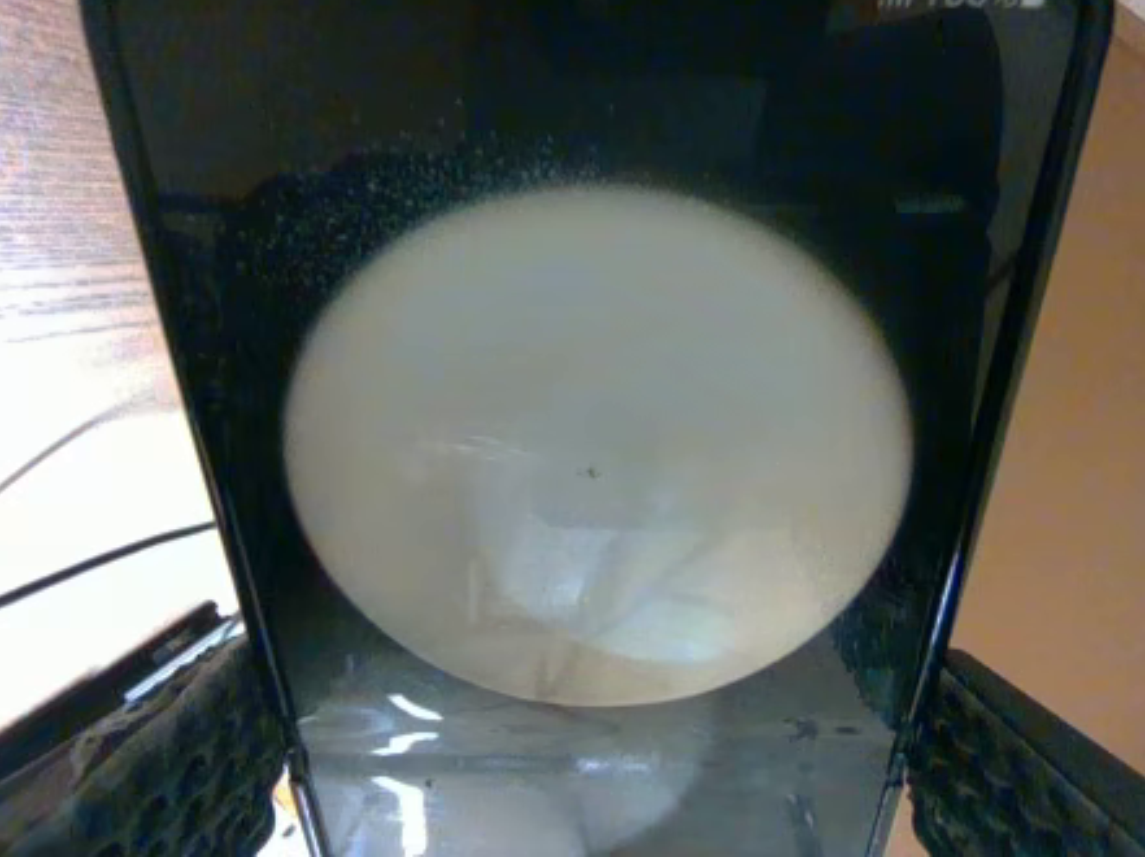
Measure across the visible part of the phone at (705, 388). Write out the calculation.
True span: about 7.3 cm
Endpoints: (183, 388), (1013, 388)
Apparent span = 1013 - 183 = 830 px
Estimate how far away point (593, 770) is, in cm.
9.7
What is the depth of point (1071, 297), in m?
0.730
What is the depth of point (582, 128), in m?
0.064
